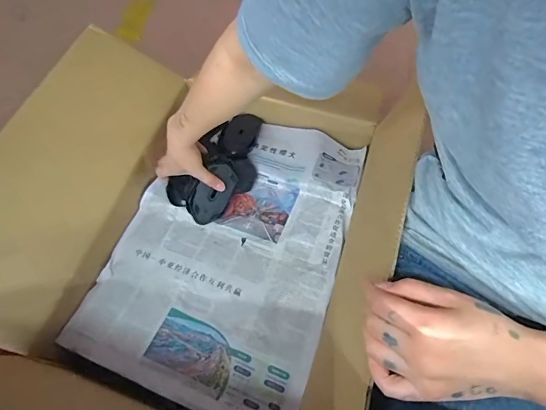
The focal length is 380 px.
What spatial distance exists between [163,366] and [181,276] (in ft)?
0.466

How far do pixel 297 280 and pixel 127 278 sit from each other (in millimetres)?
288

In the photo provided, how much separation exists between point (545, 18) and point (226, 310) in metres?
0.560

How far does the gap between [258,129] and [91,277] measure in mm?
407

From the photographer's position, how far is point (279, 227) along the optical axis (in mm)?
684

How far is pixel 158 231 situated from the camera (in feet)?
2.266

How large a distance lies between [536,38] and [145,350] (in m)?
0.603

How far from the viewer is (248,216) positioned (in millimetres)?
692

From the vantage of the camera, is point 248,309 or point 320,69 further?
point 248,309

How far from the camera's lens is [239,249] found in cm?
66.5

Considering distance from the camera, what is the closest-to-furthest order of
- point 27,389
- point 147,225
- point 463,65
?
1. point 463,65
2. point 27,389
3. point 147,225

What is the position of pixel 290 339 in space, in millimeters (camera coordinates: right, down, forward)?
(27, 209, 595)

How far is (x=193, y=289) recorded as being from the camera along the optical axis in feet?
2.095

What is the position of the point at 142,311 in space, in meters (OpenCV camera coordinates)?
(-0.213, 0.173, 0.621)

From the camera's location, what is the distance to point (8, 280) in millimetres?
564

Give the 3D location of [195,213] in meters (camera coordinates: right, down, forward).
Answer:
(-0.136, 0.015, 0.668)

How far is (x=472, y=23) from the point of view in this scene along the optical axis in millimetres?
179

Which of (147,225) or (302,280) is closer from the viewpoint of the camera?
(302,280)

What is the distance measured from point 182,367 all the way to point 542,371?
1.522 ft

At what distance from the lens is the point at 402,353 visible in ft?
0.978

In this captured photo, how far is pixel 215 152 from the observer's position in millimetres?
724

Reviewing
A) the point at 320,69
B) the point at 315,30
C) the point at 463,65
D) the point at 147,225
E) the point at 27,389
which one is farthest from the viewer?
the point at 147,225

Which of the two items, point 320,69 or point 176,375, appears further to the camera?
point 176,375
